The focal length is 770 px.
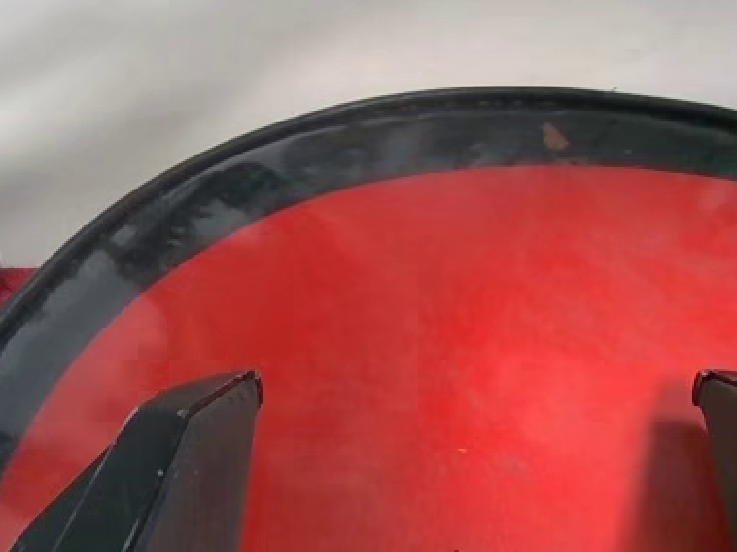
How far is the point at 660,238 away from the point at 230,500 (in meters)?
0.083

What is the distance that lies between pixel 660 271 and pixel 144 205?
0.312 feet

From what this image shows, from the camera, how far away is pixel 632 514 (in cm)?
9.6

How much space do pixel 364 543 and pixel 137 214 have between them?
0.079 meters

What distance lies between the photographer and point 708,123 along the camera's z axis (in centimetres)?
14.4

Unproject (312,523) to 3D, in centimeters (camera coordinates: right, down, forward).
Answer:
(-0.8, 3.4, 10.3)

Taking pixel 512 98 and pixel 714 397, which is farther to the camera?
pixel 512 98

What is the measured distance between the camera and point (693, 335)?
0.374 ft

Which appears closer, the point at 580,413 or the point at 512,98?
the point at 580,413

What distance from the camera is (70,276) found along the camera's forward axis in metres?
0.140

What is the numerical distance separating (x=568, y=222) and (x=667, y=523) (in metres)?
0.057

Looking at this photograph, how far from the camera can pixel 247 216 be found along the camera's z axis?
0.479 ft

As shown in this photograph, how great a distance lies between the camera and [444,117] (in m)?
0.156

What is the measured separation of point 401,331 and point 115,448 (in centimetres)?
5.8

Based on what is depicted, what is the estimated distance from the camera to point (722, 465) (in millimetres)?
95

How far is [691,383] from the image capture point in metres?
0.108

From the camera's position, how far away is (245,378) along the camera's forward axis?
0.350 feet

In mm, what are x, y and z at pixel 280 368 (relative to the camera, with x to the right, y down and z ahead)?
(-14, 15, 122)

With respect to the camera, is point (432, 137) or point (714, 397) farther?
point (432, 137)

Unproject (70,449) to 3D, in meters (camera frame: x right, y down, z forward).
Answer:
(-0.045, 0.027, 0.116)
